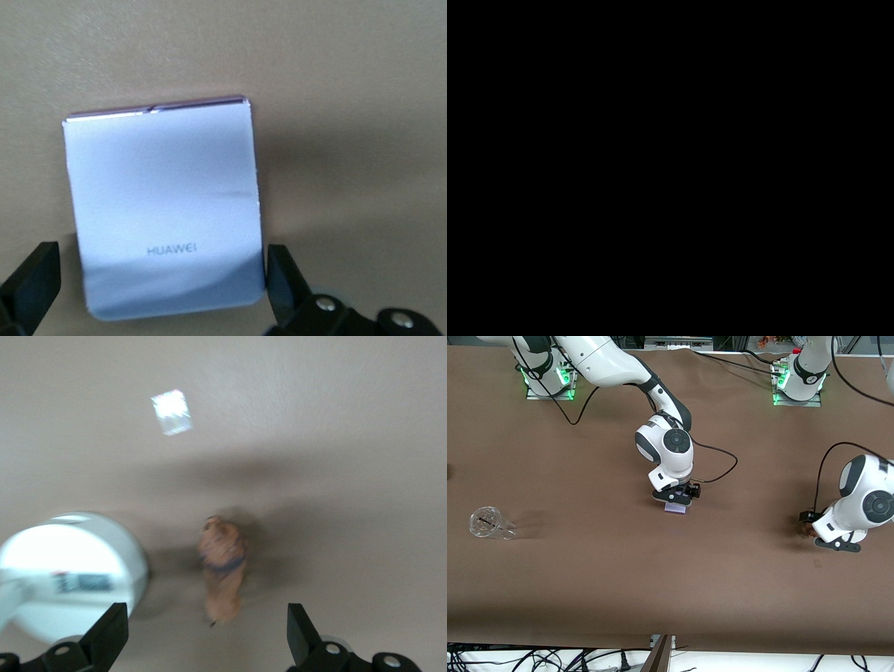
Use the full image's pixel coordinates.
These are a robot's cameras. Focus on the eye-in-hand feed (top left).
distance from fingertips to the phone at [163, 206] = 3.4 cm
